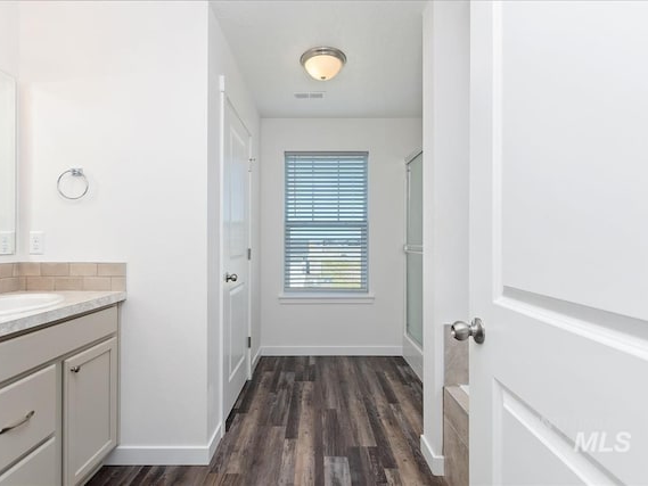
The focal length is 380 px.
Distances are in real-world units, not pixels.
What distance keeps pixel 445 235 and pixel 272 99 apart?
222 centimetres

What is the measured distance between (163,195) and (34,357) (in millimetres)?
941

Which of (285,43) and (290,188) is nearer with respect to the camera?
(285,43)

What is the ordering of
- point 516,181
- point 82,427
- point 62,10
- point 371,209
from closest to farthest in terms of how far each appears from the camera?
point 516,181 → point 82,427 → point 62,10 → point 371,209

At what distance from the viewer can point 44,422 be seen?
4.55 ft

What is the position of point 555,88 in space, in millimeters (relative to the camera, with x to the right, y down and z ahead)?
(392, -263, 662)

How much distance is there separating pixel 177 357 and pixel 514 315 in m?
1.71

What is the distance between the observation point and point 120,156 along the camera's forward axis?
1.97 metres

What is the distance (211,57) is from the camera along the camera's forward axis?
2059 mm

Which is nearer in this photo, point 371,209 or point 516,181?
point 516,181

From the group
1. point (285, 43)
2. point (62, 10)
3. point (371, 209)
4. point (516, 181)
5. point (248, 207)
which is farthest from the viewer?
point (371, 209)

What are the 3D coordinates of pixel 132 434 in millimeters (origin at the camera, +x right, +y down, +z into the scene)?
(-996, 995, 1952)

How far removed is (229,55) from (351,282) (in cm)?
244

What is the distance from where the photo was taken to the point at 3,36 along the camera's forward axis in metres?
1.86

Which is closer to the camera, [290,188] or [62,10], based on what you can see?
[62,10]

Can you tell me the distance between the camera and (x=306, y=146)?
3967 millimetres

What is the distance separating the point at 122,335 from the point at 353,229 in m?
2.55

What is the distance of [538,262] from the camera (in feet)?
2.36

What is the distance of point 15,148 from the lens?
1905mm

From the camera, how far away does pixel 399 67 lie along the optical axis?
2.84 m

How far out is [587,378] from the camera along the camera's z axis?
23.2 inches

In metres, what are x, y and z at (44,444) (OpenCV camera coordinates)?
(-1.05, 0.75, 1.39)

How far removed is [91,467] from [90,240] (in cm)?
107
